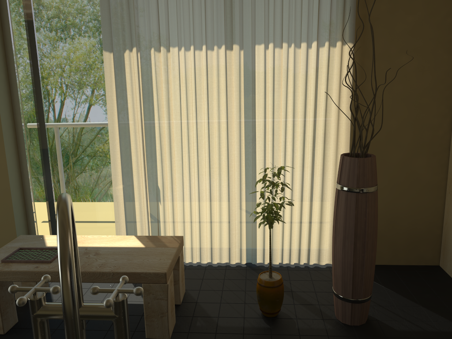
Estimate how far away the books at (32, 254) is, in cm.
231.3
